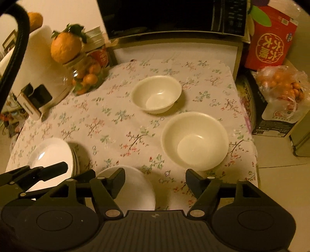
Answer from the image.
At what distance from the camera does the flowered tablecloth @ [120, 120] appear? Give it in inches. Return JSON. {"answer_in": 12.8}
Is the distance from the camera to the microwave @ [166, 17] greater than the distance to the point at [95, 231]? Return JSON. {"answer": true}
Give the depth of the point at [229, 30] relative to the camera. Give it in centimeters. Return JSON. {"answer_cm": 29.7}
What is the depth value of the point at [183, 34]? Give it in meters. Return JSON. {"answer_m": 0.398}
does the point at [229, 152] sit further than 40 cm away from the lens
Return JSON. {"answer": false}
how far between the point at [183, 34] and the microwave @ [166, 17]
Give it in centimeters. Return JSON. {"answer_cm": 11.7}
